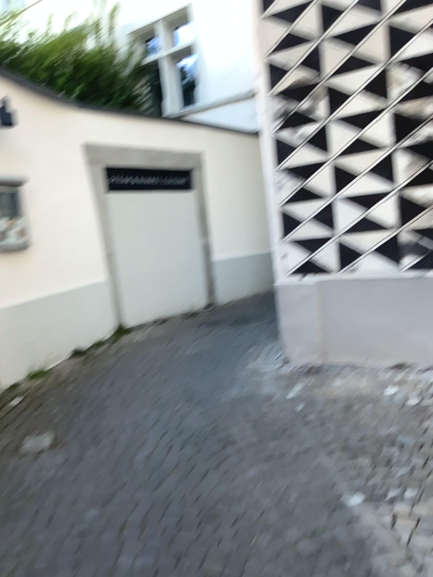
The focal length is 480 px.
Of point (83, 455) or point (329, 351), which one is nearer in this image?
point (83, 455)

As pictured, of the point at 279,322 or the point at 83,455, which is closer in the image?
the point at 83,455

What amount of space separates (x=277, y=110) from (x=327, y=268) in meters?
1.21

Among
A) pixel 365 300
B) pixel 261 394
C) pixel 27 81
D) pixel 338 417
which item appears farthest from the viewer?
pixel 27 81

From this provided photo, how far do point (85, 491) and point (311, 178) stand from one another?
2491 mm

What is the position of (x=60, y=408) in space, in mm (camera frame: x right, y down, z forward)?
(-1019, 830, 3189)

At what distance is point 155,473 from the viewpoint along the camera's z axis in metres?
2.34

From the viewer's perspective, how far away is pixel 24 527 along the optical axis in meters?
2.01

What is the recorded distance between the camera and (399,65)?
9.96 feet

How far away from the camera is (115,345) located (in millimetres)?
4672

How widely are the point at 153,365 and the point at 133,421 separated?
106 cm

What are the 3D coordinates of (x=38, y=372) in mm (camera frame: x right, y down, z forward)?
(-1453, 736, 3969)

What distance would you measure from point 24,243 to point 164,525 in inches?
110

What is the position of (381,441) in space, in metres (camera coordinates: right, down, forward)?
(0.83, 0.80, 2.44)

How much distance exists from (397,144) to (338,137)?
400 millimetres

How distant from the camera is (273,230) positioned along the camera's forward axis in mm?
3721

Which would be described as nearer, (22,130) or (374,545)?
(374,545)

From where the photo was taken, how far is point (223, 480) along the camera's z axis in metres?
2.25

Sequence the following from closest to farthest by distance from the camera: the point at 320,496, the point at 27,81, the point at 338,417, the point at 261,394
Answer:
1. the point at 320,496
2. the point at 338,417
3. the point at 261,394
4. the point at 27,81

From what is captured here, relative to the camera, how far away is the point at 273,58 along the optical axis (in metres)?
3.49

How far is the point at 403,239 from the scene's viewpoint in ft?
10.5

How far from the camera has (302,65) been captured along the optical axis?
338 cm

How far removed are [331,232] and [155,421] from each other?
5.87 feet
